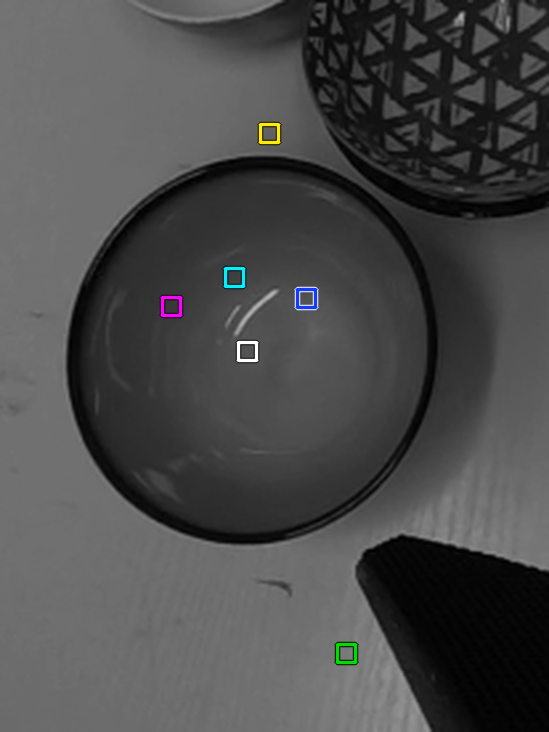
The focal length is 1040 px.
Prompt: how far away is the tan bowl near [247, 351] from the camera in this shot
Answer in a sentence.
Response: The camera is 15.0 inches from the tan bowl near [247, 351].

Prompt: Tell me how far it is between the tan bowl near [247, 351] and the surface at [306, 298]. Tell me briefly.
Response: approx 1.1 inches

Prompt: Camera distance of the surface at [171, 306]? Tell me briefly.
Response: Estimated at 14.6 inches.

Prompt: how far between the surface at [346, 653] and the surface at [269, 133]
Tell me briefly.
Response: About 7.7 inches, straight-line.

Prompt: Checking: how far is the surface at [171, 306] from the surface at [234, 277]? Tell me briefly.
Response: Around 1.0 inches.

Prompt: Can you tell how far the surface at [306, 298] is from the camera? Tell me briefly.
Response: 14.9 inches from the camera.

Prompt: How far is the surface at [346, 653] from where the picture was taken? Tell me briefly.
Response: Approximately 14.8 inches.

